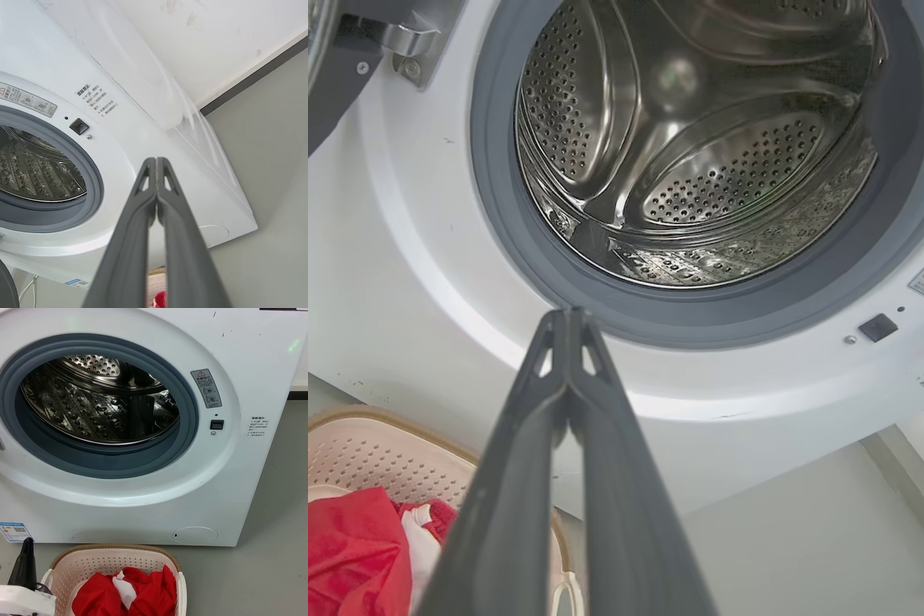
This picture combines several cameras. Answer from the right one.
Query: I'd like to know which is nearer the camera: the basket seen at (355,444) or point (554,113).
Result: the basket seen at (355,444)
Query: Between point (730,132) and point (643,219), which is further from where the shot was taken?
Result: point (643,219)
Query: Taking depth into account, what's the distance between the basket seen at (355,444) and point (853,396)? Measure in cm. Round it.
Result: about 48 centimetres
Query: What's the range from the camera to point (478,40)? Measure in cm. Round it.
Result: about 27 centimetres
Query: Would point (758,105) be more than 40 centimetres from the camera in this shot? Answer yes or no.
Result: yes
